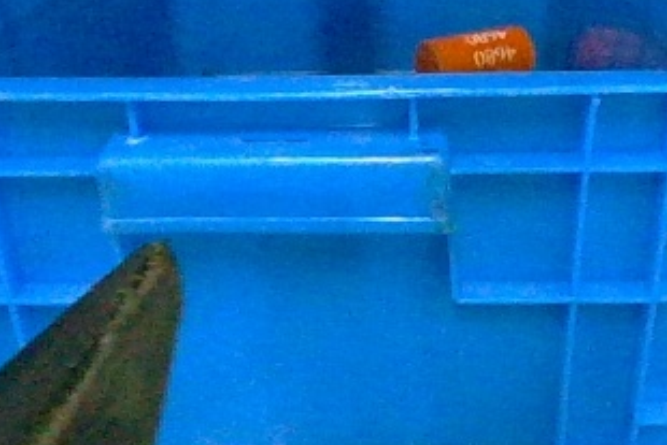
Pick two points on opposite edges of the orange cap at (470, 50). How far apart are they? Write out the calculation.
Actual span: about 8.3 cm
Edge pixels: (417, 53), (533, 47)
Apparent span = sqrt((533 - 417)^2 + (53 - 47)^2) = 116 px
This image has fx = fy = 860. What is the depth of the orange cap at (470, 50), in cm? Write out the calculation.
Distance = focal length * actual span / apparent span = 860 * 8.3 / 116 = 61.5 cm
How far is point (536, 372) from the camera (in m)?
0.298
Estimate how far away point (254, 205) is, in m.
0.253
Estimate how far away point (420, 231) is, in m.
0.253
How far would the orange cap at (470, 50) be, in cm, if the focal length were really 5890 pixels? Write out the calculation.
Distance = focal length * actual span / apparent span = 5890 * 8.3 / 116 = 421.4 cm
